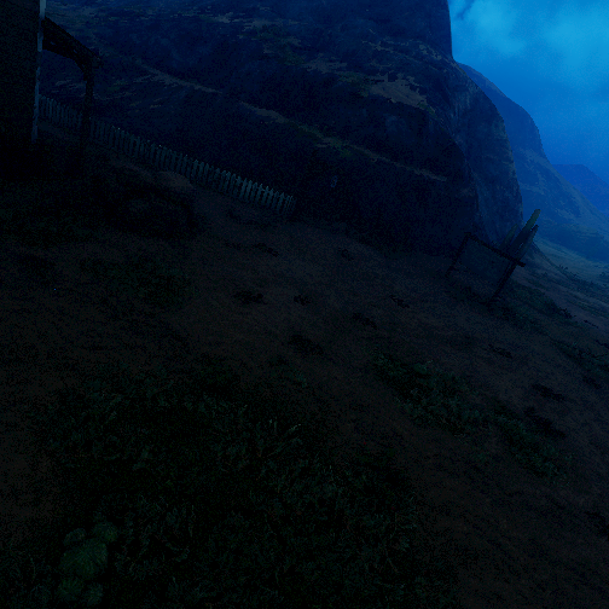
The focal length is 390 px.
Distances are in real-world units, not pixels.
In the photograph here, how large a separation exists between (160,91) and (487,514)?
24.3 metres

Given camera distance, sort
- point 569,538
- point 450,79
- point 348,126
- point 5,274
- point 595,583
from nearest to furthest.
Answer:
point 595,583 → point 569,538 → point 5,274 → point 348,126 → point 450,79

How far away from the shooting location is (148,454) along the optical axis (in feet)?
15.0

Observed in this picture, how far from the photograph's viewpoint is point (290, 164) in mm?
18593

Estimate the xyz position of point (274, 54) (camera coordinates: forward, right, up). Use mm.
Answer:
(25278, -1987, 16570)

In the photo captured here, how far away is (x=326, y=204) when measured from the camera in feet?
60.1

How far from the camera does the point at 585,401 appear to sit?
35.1ft

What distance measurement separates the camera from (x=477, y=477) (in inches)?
249

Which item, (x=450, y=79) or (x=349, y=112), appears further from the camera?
(x=450, y=79)

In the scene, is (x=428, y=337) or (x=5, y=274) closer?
(x=5, y=274)

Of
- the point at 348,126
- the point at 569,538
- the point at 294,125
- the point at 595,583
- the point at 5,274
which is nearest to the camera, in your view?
the point at 595,583

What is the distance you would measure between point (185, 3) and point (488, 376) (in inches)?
1506

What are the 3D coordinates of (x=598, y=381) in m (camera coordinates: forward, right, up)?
(12.56, 9.33, -2.42)

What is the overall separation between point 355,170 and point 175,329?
14797 mm

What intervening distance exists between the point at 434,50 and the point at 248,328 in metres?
37.9

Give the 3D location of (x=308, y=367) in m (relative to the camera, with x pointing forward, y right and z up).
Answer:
(7.43, 0.07, -1.21)

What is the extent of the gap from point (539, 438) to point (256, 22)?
33636mm

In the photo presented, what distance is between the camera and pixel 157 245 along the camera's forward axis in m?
9.83

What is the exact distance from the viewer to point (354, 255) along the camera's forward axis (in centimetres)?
1548

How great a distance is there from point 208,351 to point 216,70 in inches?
1009

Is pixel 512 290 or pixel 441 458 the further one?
pixel 512 290

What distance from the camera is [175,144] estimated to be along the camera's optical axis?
1905cm

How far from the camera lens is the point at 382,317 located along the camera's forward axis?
10.9 metres
